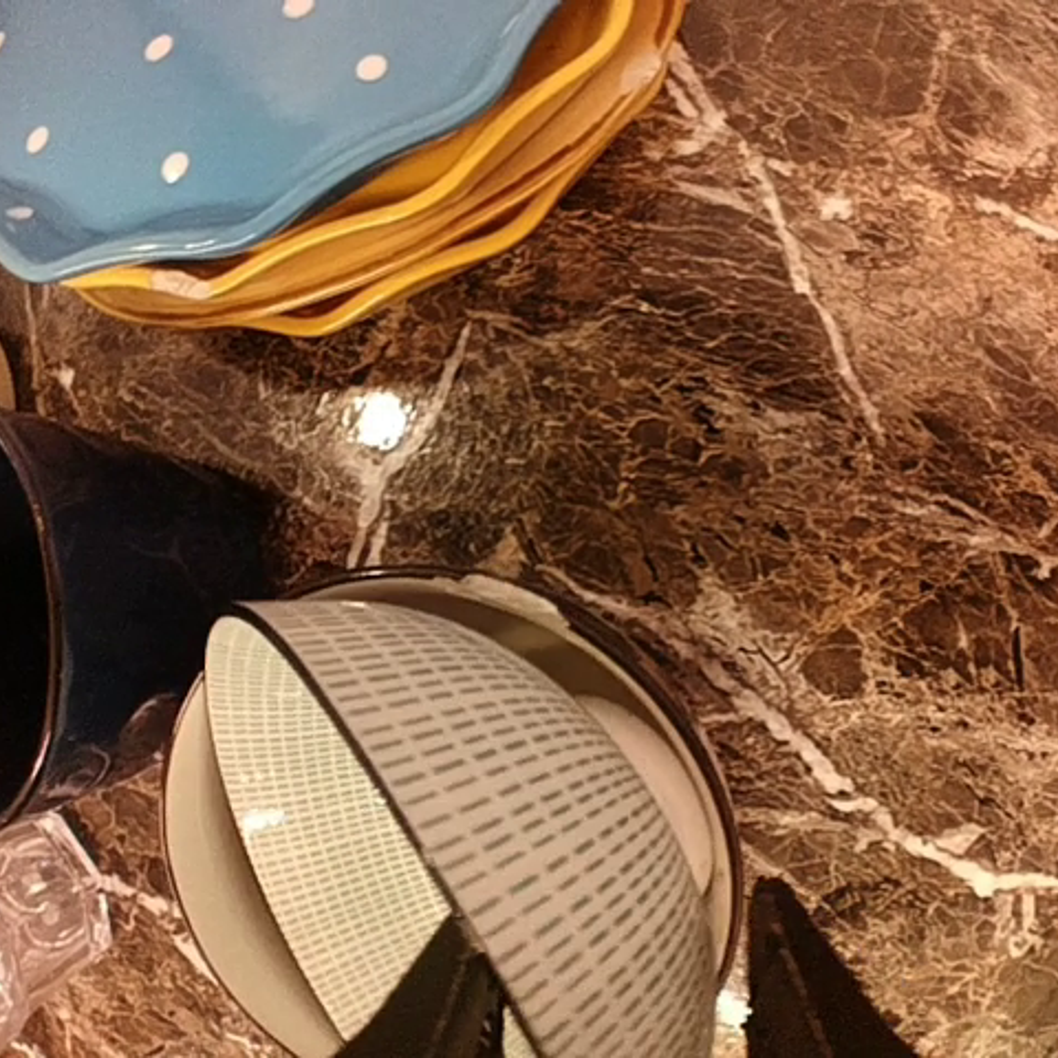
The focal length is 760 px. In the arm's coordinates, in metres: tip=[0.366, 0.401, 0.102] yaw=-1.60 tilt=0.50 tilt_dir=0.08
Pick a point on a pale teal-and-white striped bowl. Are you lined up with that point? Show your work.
Pale teal-and-white striped bowl: at (470, 816)
Spot straight below the gripper: (628, 914)
Offset right in the image ≈ -0.016 m
Offset up in the image ≈ 0.021 m
Image right, in the arm's axes = (cos(yaw), sin(yaw)) = (cos(-1.60), sin(-1.60)) = (-0.029, -1.000)
Image up, in the arm's axes = (-sin(yaw), cos(yaw)) = (1.000, -0.029)
Move = offset right * image right + offset up * image up = -0.016 * (-0.029, -1.000) + 0.021 * (1.000, -0.029) = (0.021, 0.015) m
Goal = tip + move = (0.366, 0.401) + (0.021, 0.015) = (0.387, 0.416) m
Length of the move = sqrt(0.021^2 + 0.015^2) = 0.026 m
Lined up (within 0.02 m)? 0.026 >= 0.02, so no
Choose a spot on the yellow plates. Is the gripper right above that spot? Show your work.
Yellow plates: at (448, 221)
Spot straight below the gripper: (628, 914)
Offset right in the image ≈ -0.039 m
Offset up in the image ≈ 0.118 m
Image right, in the arm's axes = (cos(yaw), sin(yaw)) = (cos(-1.60), sin(-1.60)) = (-0.029, -1.000)
Image up, in the arm's axes = (-sin(yaw), cos(yaw)) = (1.000, -0.029)
Move = offset right * image right + offset up * image up = -0.039 * (-0.029, -1.000) + 0.118 * (1.000, -0.029) = (0.119, 0.036) m
Goal = tip + move = (0.366, 0.401) + (0.119, 0.036) = (0.485, 0.437) m
Length of the move = sqrt(0.119^2 + 0.036^2) = 0.124 m
Lined up (within 0.02 m)? 0.124 >= 0.02, so no
